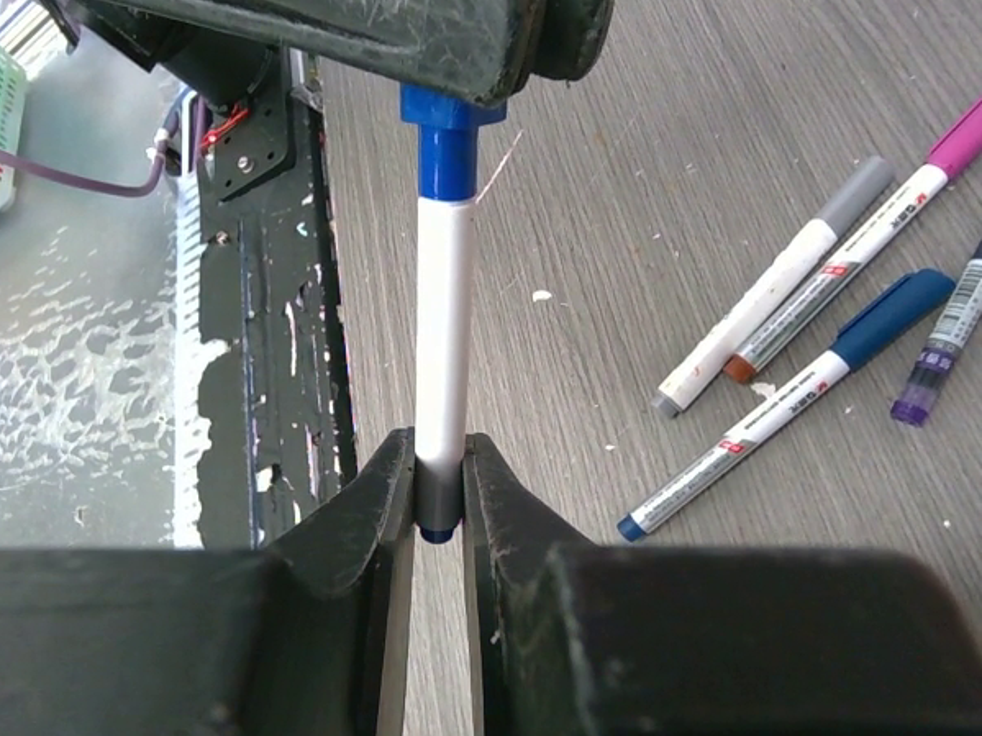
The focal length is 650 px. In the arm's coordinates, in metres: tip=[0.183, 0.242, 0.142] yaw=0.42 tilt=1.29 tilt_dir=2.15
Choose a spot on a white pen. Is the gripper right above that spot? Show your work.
White pen: pixel (874, 176)
Where the gripper would land: (600, 519)
Gap right in the image ≈ 0.118 m
Gap up in the image ≈ 0.116 m
Image right, in the arm's axes = (cos(yaw), sin(yaw)) = (cos(0.42), sin(0.42)) = (0.913, 0.408)
Image up, in the arm's axes = (-sin(yaw), cos(yaw)) = (-0.408, 0.913)
Move = gap right × image right + gap up × image up = 0.118 × (0.913, 0.408) + 0.116 × (-0.408, 0.913) = (0.060, 0.154) m
Goal = tip + move = (0.183, 0.242) + (0.060, 0.154) = (0.243, 0.396) m
Distance to move = √(0.060² + 0.154²) = 0.165 m
Lined up (within 0.02 m)? 0.165 ≥ 0.02, so no
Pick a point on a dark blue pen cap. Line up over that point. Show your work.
Dark blue pen cap: pixel (918, 294)
Where the gripper would land: (600, 519)
Gap right in the image ≈ 0.121 m
Gap up in the image ≈ 0.064 m
Image right, in the arm's axes = (cos(yaw), sin(yaw)) = (cos(0.42), sin(0.42)) = (0.913, 0.408)
Image up, in the arm's axes = (-sin(yaw), cos(yaw)) = (-0.408, 0.913)
Move = gap right × image right + gap up × image up = 0.121 × (0.913, 0.408) + 0.064 × (-0.408, 0.913) = (0.084, 0.108) m
Goal = tip + move = (0.183, 0.242) + (0.084, 0.108) = (0.267, 0.350) m
Distance to move = √(0.084² + 0.108²) = 0.137 m
Lined up before moving (within 0.02 m)? 0.137 ≥ 0.02, so no
